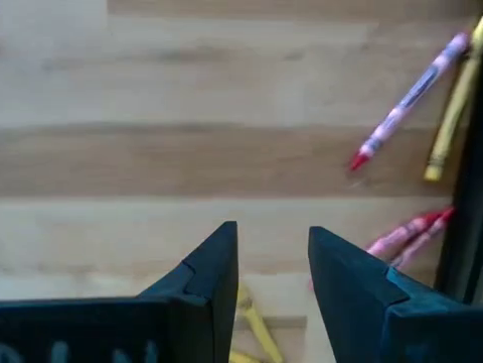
If the gripper moved a little to the right in this view, would it get closer to the pink crayon seen at <458, 45>? -> yes
If I draw an arrow from the gripper to the yellow crayon seen at <482, 29>, does it point left or right? -> right
Seen from the camera, would moving leftward make the gripper's sideways miss of the pink crayon seen at <458, 45> worse? -> yes
Would the yellow crayon seen at <482, 29> get closer to the centre if the camera's view shifted right? -> yes
